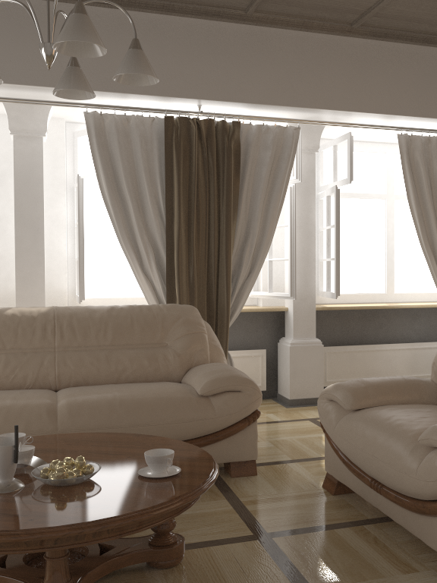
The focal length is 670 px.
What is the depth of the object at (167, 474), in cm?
237.1
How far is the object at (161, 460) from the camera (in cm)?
236.5
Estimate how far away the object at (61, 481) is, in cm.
229.3
